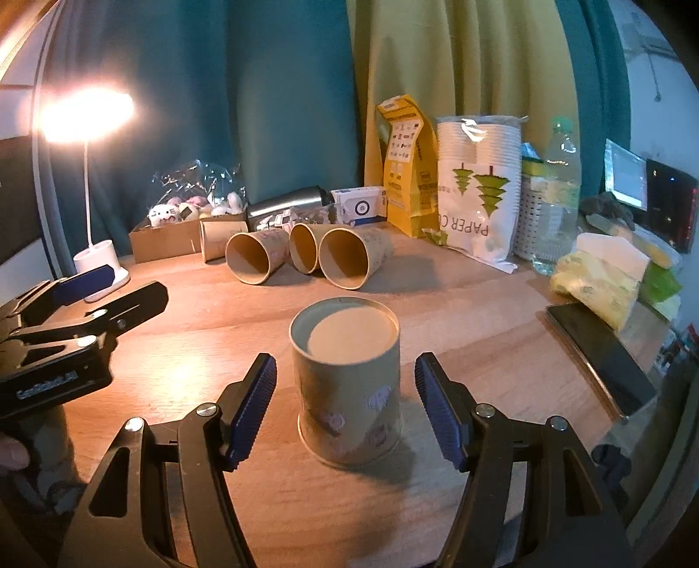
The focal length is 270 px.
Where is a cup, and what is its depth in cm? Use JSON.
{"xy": [347, 385], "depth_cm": 10.1}
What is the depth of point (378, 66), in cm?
33.1
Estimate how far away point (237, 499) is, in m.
0.104
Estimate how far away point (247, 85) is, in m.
0.318
